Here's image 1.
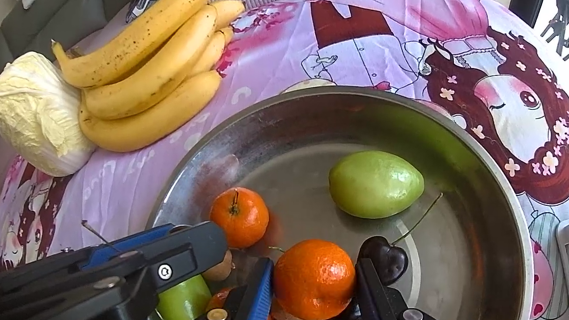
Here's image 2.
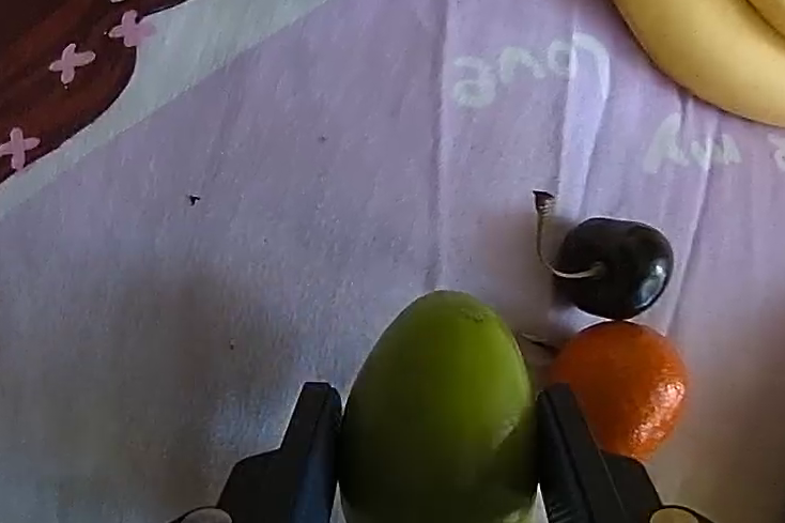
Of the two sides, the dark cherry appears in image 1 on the right.
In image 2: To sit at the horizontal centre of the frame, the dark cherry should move left.
